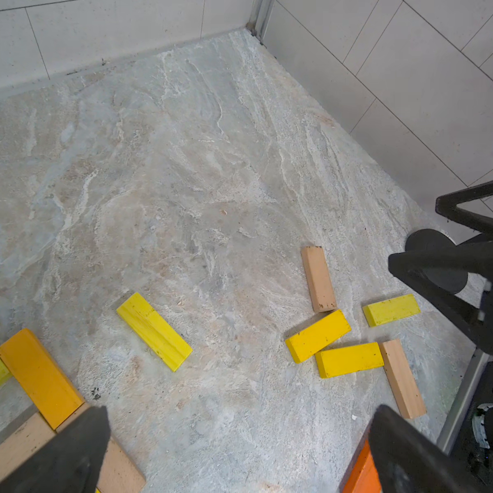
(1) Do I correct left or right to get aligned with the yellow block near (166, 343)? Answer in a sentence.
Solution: Relative to the gripper, the yellow block near (166, 343) is on the left.
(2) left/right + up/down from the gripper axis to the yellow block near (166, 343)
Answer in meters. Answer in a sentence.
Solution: The in-plane displacement from the gripper axis to the yellow block near (166, 343) amounts to 0.077 m left and 0.121 m down.
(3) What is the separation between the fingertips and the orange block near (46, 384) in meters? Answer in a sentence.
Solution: The orange block near (46, 384) is located 0.243 m from the end effector's fingertips.
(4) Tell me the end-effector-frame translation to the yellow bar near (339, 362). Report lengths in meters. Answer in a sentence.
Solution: In gripper coordinates, the offset from the fingertips to the yellow bar near (339, 362) is 0.126 m right, 0.176 m down and 0.190 m forward.
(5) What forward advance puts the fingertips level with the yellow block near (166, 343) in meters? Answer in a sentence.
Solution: The forward distance from the fingertips along the approach axis to the yellow block near (166, 343) is 0.162 m.
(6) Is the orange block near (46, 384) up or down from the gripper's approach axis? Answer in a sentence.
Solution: To aim directly at the orange block near (46, 384), the end effector must shift, in its own frame, down.
